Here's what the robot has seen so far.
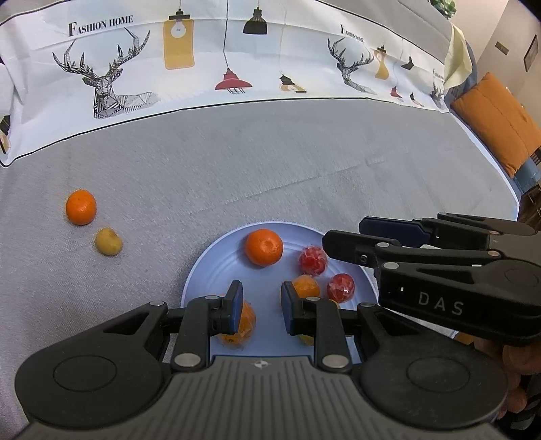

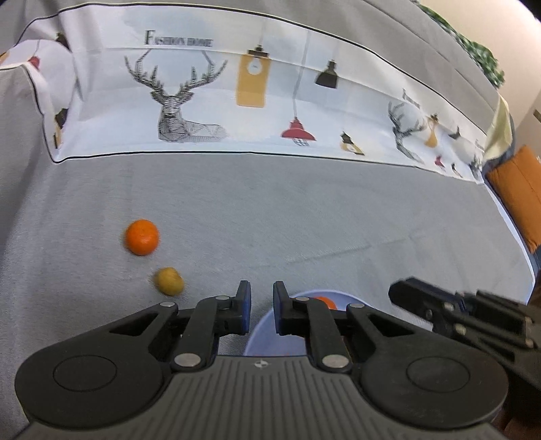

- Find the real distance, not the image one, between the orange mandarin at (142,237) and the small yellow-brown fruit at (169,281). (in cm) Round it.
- Roughly 6 centimeters in a straight line.
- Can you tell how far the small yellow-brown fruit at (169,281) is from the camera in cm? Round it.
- I'd estimate 23 centimeters.
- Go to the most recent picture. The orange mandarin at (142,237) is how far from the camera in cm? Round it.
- It's 24 centimeters away.
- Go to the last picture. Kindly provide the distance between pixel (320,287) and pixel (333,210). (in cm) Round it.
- roughly 15 centimeters
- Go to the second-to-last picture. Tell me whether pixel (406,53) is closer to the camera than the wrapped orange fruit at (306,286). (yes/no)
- No.
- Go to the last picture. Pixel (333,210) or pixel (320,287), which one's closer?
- The closer one is pixel (320,287).
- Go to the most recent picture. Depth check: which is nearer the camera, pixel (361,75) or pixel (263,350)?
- pixel (263,350)
